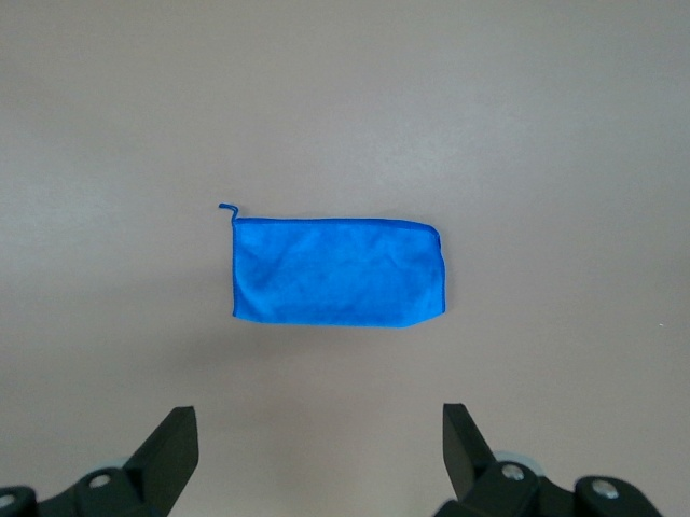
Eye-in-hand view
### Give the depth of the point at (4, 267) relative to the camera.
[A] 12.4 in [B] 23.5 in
B

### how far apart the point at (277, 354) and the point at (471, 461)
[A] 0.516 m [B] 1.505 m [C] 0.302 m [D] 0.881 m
A

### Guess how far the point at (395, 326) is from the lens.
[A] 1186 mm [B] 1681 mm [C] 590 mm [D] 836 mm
C

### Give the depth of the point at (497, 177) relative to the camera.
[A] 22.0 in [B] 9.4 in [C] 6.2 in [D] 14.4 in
A

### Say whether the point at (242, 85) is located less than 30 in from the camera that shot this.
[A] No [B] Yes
B

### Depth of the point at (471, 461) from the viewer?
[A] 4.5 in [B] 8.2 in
A

